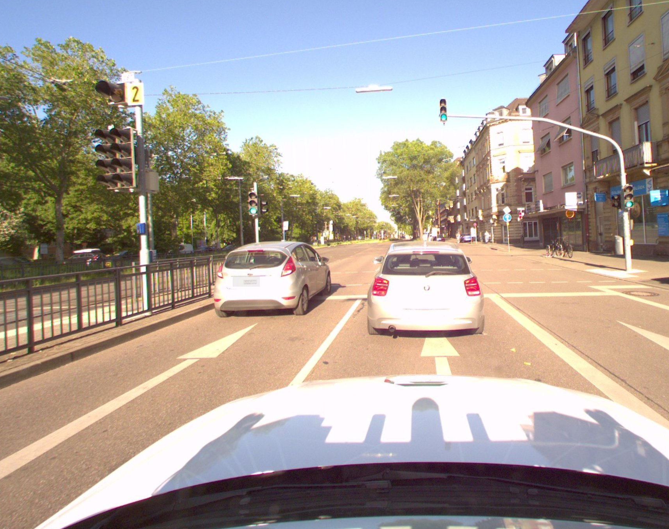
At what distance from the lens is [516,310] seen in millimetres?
7021

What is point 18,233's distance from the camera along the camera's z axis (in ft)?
165

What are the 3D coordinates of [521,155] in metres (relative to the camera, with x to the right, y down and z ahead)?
(23.16, -13.29, 42.79)

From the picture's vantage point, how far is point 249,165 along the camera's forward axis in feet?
183

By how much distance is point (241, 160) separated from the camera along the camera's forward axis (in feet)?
185

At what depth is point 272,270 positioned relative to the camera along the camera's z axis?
7121mm

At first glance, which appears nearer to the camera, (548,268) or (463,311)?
(463,311)

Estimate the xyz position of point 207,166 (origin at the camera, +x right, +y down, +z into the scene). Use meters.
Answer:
(-13.36, -10.67, 44.26)

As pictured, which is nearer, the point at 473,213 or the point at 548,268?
the point at 548,268

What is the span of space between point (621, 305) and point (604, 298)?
836mm

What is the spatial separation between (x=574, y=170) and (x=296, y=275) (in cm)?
2337

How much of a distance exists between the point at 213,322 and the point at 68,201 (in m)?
55.0

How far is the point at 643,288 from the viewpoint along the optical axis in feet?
28.1

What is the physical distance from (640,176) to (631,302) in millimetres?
13022

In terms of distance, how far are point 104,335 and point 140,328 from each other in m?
0.55

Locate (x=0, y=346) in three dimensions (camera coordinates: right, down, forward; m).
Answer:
(-4.39, 1.05, 6.30)

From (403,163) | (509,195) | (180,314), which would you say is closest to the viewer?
(180,314)

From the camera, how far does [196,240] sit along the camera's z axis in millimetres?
83393

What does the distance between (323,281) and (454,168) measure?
190 ft

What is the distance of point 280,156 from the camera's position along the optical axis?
62.6 meters

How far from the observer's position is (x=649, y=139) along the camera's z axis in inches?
590

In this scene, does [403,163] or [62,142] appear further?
[403,163]

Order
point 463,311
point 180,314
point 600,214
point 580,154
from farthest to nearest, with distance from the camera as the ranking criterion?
point 580,154 → point 600,214 → point 180,314 → point 463,311
